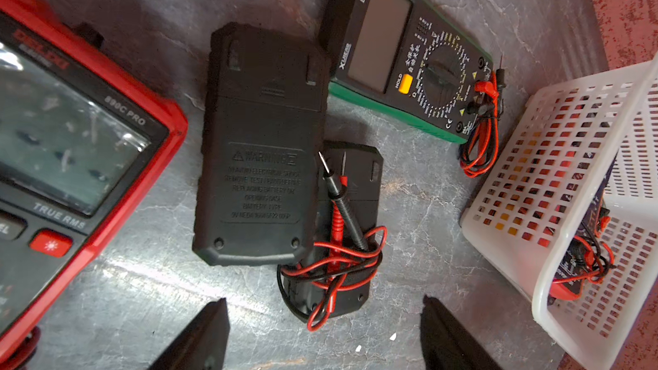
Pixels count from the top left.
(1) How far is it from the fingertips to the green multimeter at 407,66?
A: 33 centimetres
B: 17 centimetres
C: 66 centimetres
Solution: B
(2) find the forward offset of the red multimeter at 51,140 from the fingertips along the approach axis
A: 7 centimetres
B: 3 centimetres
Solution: B
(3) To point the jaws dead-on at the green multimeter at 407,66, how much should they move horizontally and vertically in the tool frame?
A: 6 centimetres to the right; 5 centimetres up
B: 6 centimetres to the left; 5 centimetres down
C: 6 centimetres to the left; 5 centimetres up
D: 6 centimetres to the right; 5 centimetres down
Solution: A
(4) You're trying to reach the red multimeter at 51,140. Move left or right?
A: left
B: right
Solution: A
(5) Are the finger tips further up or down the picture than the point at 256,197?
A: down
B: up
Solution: A
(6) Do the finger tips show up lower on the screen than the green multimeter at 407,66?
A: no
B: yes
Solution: B
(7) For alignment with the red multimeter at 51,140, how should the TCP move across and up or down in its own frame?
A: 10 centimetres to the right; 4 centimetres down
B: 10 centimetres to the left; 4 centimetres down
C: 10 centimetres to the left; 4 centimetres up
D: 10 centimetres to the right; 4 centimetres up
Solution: C
